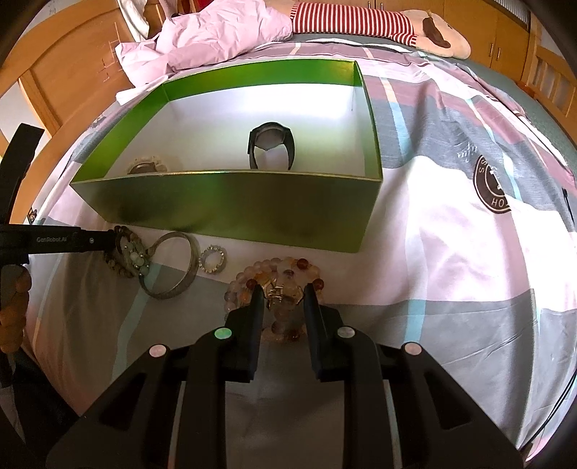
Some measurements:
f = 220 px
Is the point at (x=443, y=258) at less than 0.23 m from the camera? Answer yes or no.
Yes.
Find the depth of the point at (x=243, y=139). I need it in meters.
0.232
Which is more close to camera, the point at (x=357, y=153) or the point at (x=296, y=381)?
point at (x=296, y=381)
